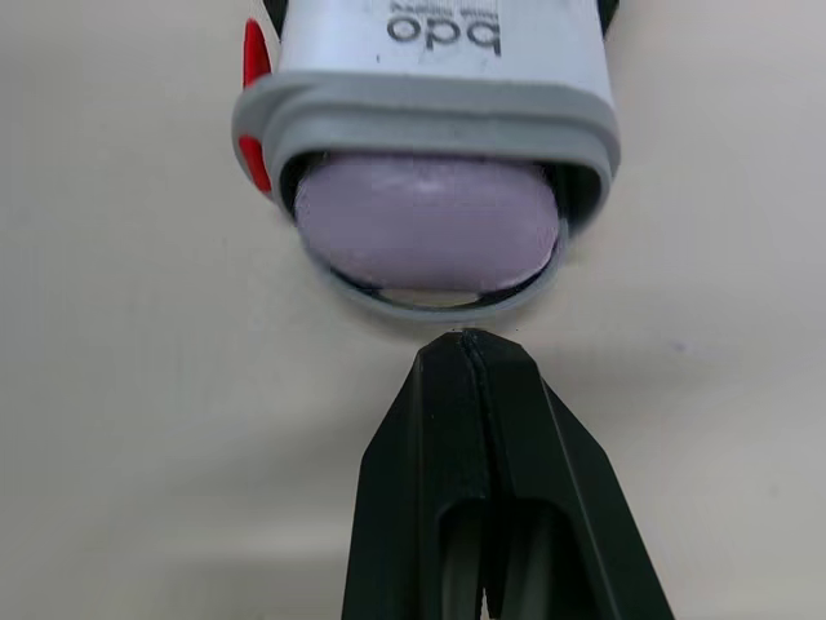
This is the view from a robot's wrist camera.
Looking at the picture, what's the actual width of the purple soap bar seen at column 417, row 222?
24 millimeters.
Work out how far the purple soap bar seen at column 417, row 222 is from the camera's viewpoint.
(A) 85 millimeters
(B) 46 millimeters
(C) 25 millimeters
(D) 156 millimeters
A
